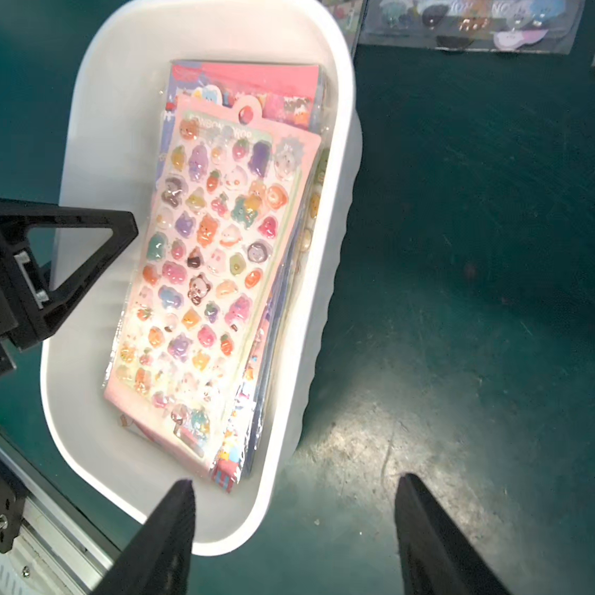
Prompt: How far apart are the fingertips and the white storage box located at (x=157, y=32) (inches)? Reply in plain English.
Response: Approximately 8.9 inches.

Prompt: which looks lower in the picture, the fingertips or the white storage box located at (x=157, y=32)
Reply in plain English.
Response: In the picture, the fingertips appear lower than the white storage box located at (x=157, y=32).

